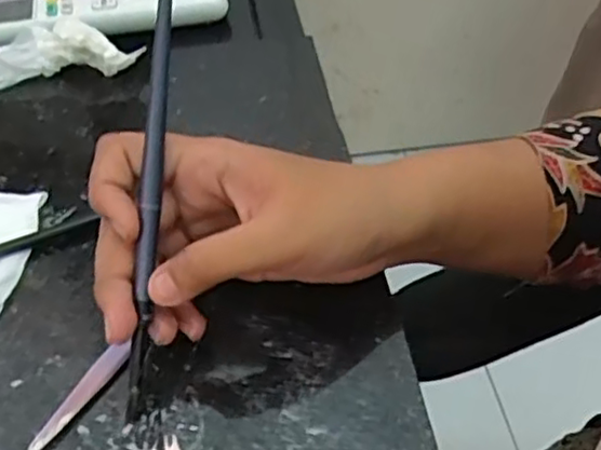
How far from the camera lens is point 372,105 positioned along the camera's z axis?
1490 mm

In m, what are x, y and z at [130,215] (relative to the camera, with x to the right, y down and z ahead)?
(-0.063, -0.004, 0.277)

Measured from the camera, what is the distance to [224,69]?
464 millimetres

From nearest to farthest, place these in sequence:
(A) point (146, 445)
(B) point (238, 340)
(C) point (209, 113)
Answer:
(A) point (146, 445)
(B) point (238, 340)
(C) point (209, 113)

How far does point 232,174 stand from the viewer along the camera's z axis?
282 mm

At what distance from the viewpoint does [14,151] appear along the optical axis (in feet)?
1.305

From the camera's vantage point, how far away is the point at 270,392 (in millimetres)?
290

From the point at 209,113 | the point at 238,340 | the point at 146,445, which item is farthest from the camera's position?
the point at 209,113

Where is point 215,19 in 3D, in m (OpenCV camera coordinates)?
(-0.061, -0.149, 0.522)

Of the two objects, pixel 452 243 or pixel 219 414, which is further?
pixel 452 243

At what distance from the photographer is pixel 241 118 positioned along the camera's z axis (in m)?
0.420

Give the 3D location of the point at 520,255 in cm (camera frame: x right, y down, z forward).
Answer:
(10.7, 1.5, 33.9)

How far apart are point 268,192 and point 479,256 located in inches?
4.60

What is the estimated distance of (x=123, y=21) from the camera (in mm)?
505

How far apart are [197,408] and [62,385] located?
56 millimetres

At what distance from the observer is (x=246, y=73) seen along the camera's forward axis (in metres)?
0.456

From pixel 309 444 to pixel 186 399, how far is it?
0.173 ft

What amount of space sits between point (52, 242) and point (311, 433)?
0.159 meters

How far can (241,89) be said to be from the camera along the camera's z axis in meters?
0.442

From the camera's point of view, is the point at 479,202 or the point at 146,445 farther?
the point at 479,202

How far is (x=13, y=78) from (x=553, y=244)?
0.326 metres

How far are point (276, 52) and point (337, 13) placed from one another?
956 millimetres

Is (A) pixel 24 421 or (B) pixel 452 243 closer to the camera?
(A) pixel 24 421
